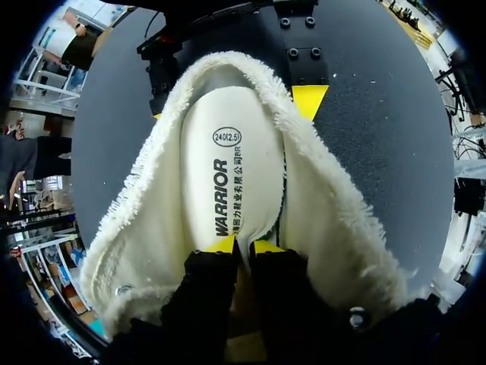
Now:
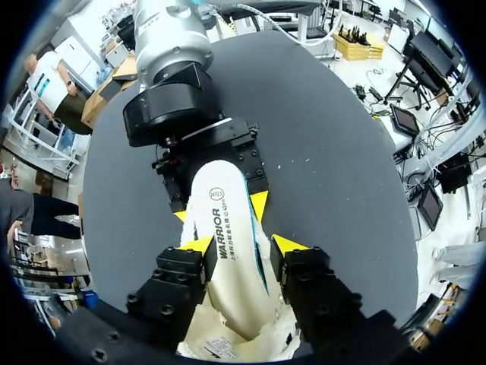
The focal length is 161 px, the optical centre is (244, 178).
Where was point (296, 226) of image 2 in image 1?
[349, 170]
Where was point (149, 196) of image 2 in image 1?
[135, 103]
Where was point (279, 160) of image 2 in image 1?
[334, 67]
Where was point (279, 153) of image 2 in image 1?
[334, 60]
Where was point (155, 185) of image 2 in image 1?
[144, 87]
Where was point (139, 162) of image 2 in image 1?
[133, 66]
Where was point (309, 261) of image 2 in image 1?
on the gripper
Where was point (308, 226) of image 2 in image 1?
[365, 176]
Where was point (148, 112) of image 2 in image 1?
moved
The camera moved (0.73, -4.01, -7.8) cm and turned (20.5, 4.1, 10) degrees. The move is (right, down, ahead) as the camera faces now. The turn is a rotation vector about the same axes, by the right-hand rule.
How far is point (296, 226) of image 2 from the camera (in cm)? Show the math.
Same point in image 1: (349, 170)
Lens distortion: too large to triangulate
Depth by eye ≈ 17.8 cm
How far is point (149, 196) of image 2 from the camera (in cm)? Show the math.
Same point in image 1: (135, 103)
Lens distortion: too large to triangulate
Depth by eye ≈ 22.3 cm
